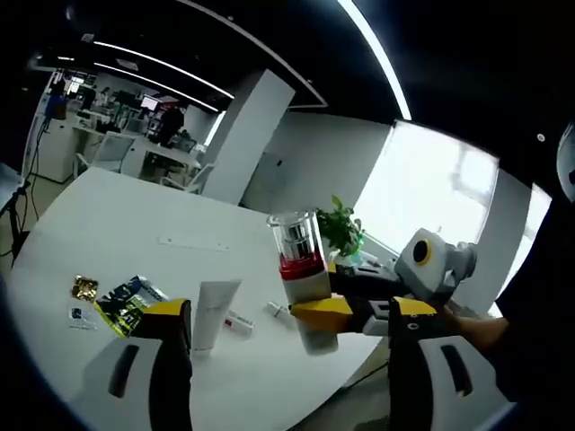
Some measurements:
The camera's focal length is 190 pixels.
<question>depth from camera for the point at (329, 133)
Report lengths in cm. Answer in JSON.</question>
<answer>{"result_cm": 314.2}</answer>
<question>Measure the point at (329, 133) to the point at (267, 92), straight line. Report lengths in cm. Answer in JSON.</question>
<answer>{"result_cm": 130.6}</answer>
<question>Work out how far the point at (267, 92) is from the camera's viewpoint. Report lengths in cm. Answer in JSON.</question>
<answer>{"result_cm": 269.2}</answer>
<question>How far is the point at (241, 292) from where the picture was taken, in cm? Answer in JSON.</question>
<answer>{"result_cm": 48.8}</answer>
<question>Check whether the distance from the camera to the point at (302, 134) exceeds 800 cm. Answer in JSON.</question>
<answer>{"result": false}</answer>
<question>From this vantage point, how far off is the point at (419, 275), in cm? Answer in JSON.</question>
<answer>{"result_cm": 15.3}</answer>
